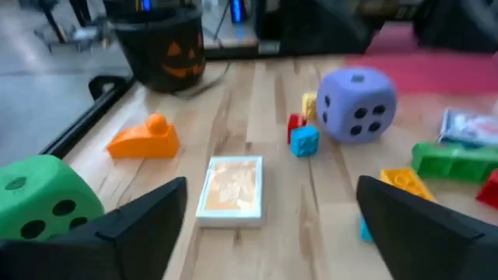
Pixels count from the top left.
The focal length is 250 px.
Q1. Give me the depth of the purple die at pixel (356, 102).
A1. About 305 millimeters

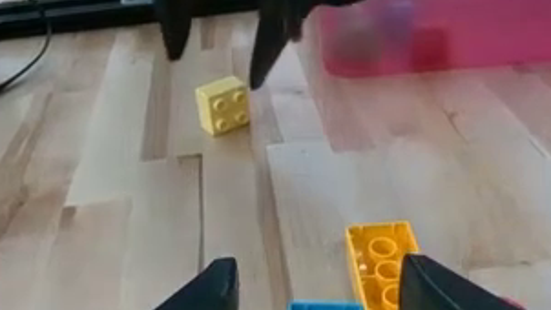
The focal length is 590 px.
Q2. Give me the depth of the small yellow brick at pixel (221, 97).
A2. About 415 millimeters

